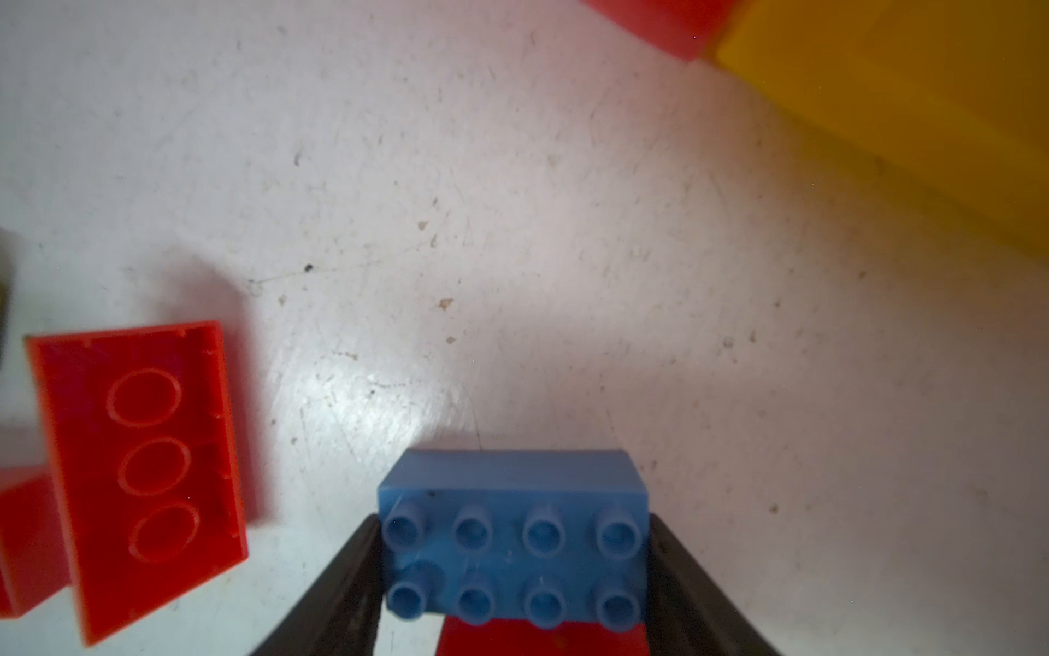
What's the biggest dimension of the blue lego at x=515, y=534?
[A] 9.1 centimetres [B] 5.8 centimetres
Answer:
B
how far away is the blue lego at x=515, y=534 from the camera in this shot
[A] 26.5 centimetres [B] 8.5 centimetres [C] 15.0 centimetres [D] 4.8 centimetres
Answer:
B
